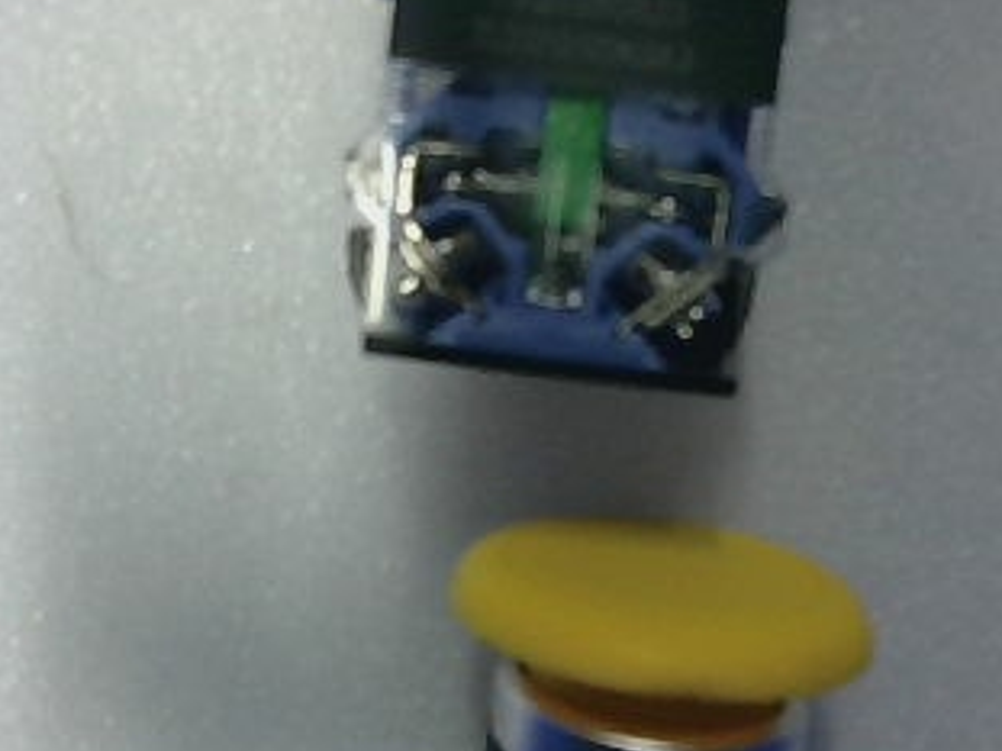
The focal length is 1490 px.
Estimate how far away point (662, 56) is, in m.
0.122
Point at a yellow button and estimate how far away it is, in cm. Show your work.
Position in the image: (713, 614)
Opposite edges: (454, 600), (869, 622)
Size in the image = sqrt((869 - 454)^2 + (622 - 600)^2) = 416 px
Physical size ≈ 3.9 cm
Depth = focal length * physical size / size in the image = 1490 * 3.9 / 416 = 14.0 cm
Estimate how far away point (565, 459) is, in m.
0.158
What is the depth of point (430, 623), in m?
0.159
